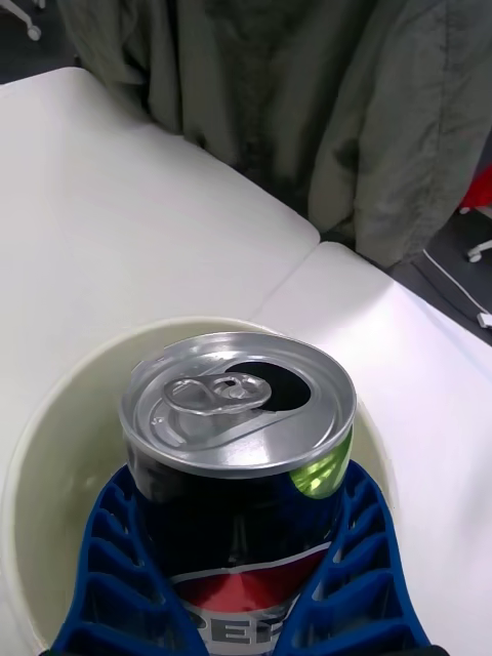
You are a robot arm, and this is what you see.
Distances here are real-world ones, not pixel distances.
* **point (355, 163) → point (140, 210) length:** 320 millimetres
* **farther-by point (103, 150) vs point (395, 386):** 108 millimetres
* **point (36, 188) z distance from camera:** 580 millimetres
* **point (367, 454) vs point (312, 303) farther:** point (312, 303)
* **lens-to-point (355, 163) distance:** 554 millimetres
* **depth at point (140, 210):** 614 millimetres
